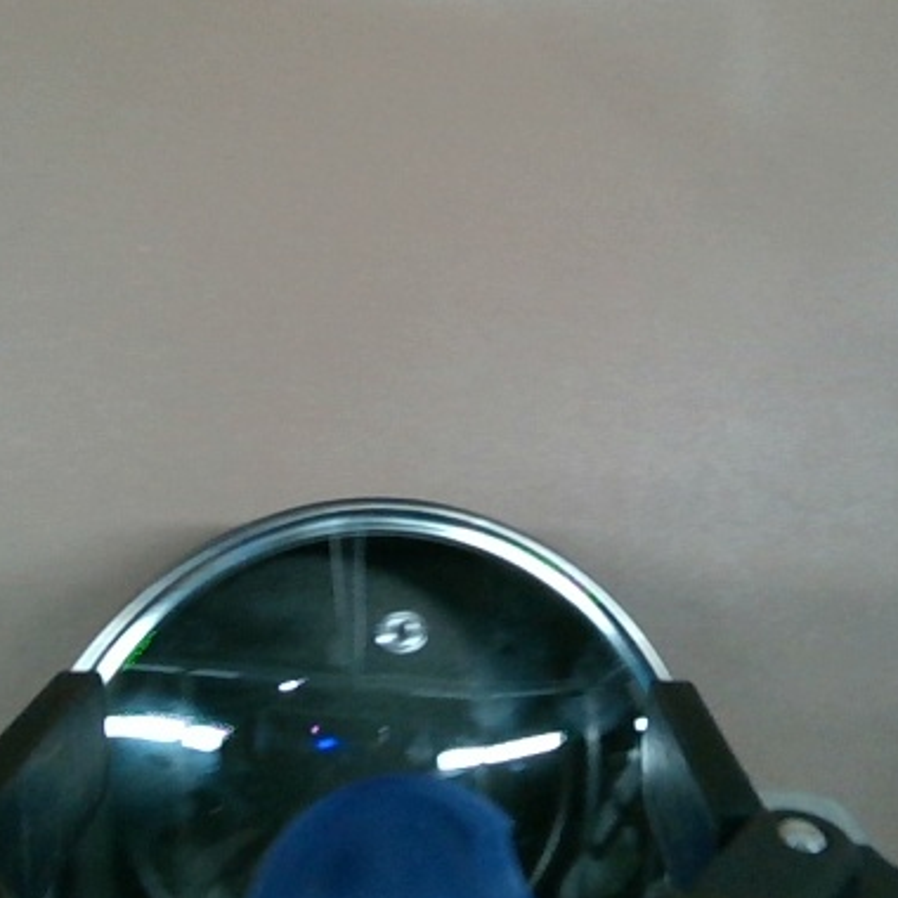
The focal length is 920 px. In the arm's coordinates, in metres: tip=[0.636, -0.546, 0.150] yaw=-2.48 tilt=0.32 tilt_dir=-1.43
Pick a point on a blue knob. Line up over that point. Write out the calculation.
Blue knob: pixel (386, 868)
Spot straight below the gripper: (347, 674)
Error right in the image ≈ 0.003 m
Error up in the image ≈ -0.029 m
Image right, in the arm's axes = (cos(yaw), sin(yaw)) = (cos(-2.48), sin(-2.48)) = (-0.789, -0.614)
Image up, in the arm's axes = (-sin(yaw), cos(yaw)) = (0.614, -0.789)
Move = error right × image right + error up × image up = 0.003 × (-0.789, -0.614) + (-0.029) × (0.614, -0.789) = (-0.020, 0.021) m
Goal = tip + move = (0.636, -0.546) + (-0.020, 0.021) = (0.616, -0.525) m
Distance to move = √((-0.020)² + 0.021²) = 0.029 m
Lined up to begin with (within 0.02 m)? 0.029 ≥ 0.02, so no
